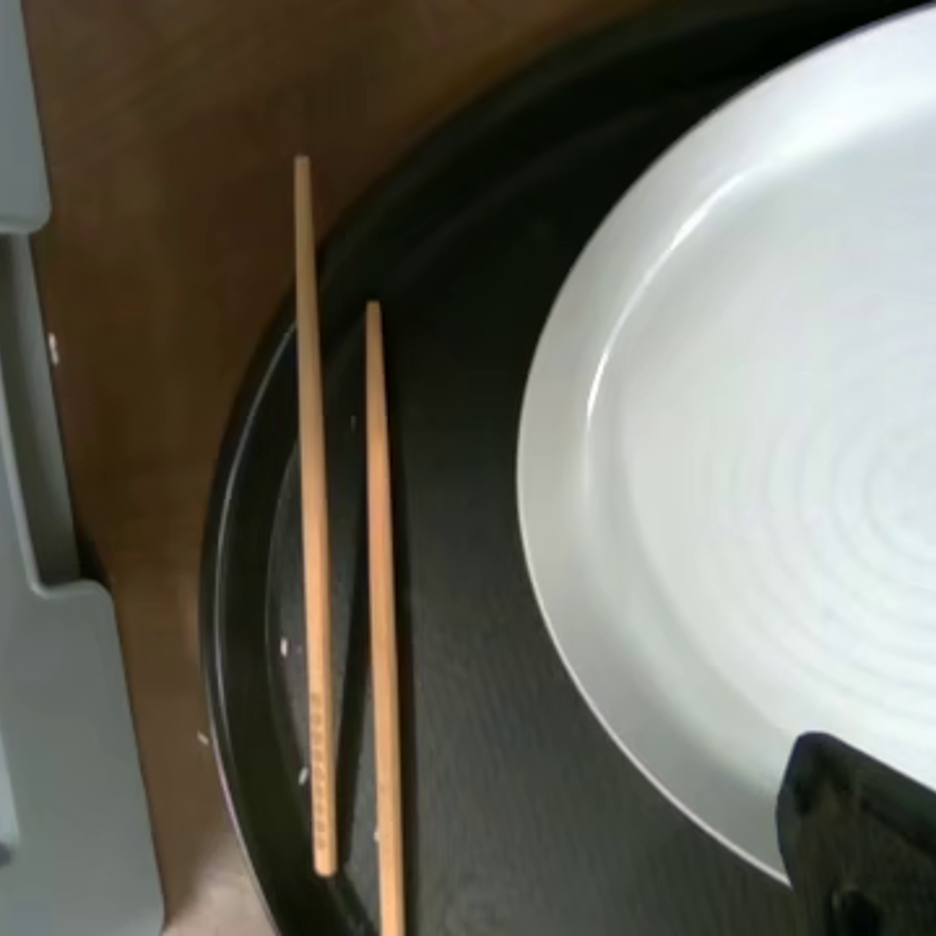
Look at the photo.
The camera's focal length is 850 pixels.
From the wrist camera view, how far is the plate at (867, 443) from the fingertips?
14.8 centimetres in a straight line.
